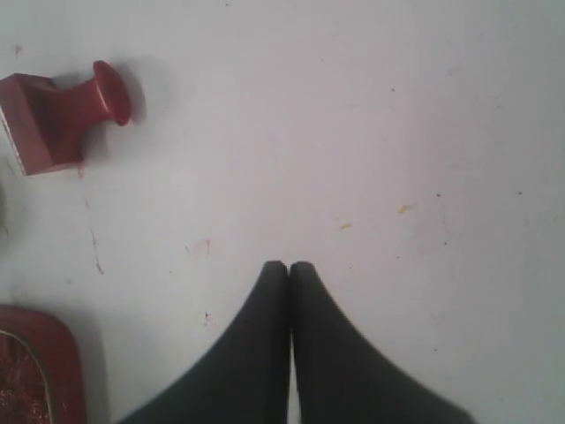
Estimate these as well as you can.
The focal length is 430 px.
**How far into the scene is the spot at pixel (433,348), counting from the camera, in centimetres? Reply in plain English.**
The spot at pixel (433,348) lies at roughly 17.2 centimetres from the camera.

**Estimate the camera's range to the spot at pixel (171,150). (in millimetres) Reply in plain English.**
In camera coordinates, the spot at pixel (171,150) has a depth of 193 millimetres.

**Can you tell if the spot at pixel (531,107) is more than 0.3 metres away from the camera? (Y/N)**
N

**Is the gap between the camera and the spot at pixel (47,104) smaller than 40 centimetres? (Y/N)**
Y

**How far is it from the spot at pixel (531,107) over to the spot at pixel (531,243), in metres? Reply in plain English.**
The actual distance between the spot at pixel (531,107) and the spot at pixel (531,243) is close to 0.048 metres.

